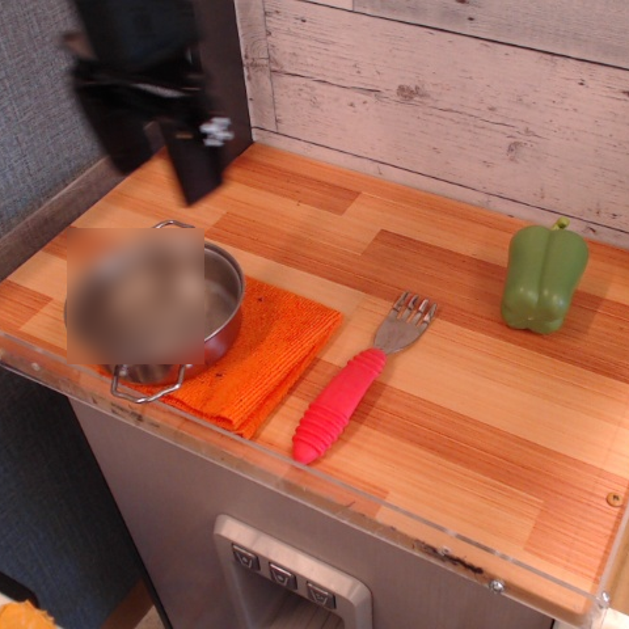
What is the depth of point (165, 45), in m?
0.36
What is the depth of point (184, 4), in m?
0.36
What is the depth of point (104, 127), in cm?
40.3
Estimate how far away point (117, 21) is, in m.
0.34
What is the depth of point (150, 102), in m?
0.37
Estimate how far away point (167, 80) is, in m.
0.35
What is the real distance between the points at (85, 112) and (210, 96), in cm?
7.6
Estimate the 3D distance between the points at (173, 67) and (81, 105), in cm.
6.8
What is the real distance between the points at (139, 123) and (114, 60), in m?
0.06
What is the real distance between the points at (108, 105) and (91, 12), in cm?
6.0
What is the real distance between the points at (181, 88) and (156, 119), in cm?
3.8
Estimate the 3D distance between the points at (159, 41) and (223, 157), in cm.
5.9
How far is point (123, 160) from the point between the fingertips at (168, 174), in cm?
2.8
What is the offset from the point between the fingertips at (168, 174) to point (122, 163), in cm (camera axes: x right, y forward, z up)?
-2.6, 0.8, 0.8
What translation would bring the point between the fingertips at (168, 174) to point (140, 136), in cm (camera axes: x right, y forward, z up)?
-1.7, 1.0, 2.2
